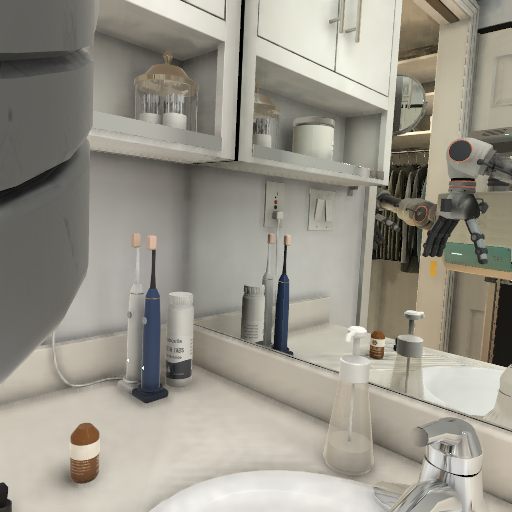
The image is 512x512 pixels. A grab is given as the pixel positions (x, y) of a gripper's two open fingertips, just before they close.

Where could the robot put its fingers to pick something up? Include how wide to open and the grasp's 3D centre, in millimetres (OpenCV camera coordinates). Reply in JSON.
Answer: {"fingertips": [[53, 458], [115, 448]], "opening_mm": 68, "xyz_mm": [-198, 228, 506]}

